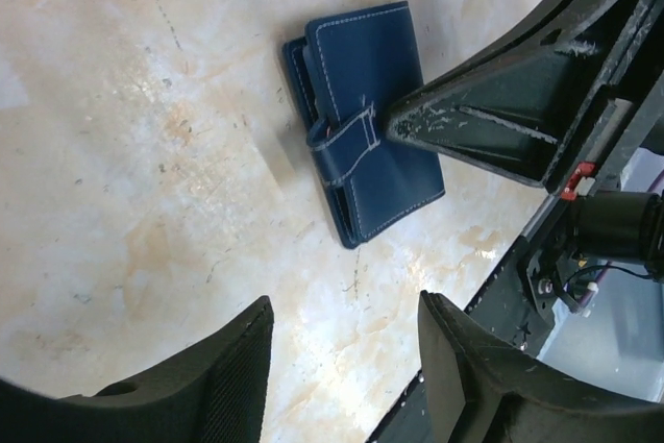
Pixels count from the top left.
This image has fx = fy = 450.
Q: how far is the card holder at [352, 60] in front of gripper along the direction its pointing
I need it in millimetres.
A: 110 millimeters
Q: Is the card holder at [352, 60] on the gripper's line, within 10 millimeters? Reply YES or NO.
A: NO
